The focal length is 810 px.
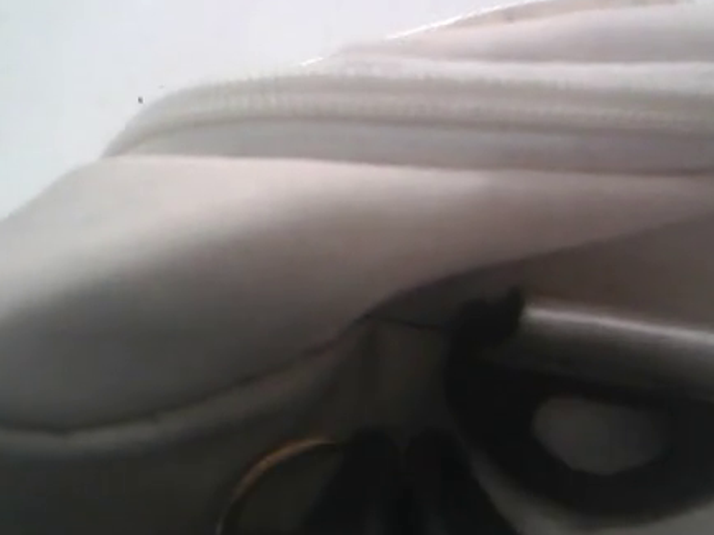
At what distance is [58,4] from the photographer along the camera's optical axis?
0.974ft

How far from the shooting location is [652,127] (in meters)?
0.10

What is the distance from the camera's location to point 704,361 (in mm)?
110

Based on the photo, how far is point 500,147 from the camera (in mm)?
96

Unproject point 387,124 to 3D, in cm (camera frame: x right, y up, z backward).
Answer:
(0.4, 1.7, -9.7)

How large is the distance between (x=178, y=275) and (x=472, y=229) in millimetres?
34

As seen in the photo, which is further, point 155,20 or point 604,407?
point 155,20

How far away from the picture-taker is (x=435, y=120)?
0.316ft

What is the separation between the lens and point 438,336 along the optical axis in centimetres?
12.0

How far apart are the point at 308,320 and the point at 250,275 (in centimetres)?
1.1

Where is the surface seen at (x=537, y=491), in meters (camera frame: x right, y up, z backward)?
(0.027, -0.033, -0.120)

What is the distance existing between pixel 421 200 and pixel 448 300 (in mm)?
24

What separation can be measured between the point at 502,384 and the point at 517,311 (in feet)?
0.05

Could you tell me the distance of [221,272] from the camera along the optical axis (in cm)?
9.0

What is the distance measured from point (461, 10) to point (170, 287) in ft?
0.83

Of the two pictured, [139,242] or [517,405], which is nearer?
[139,242]

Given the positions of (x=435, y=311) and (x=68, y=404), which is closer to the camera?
(x=68, y=404)

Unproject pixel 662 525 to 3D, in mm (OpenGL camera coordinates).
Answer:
(45, -38, -119)

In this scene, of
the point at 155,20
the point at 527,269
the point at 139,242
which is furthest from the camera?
the point at 155,20

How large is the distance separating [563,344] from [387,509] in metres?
0.03

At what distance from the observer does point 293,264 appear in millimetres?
93

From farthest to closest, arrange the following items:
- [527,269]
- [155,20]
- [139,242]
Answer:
[155,20], [527,269], [139,242]

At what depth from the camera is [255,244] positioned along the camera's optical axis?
3.57 inches
